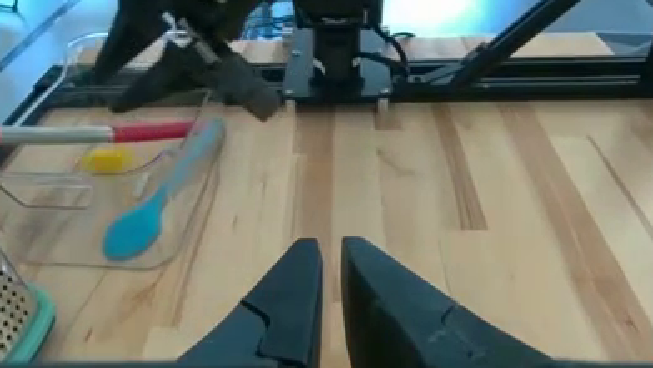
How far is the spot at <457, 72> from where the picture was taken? 624 mm
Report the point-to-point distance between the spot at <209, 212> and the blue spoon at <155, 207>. 49 mm
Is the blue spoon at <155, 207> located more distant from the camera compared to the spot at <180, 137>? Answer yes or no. No
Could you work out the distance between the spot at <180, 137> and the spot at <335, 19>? 209 mm
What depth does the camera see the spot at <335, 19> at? 581 mm
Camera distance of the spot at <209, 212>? 490 mm
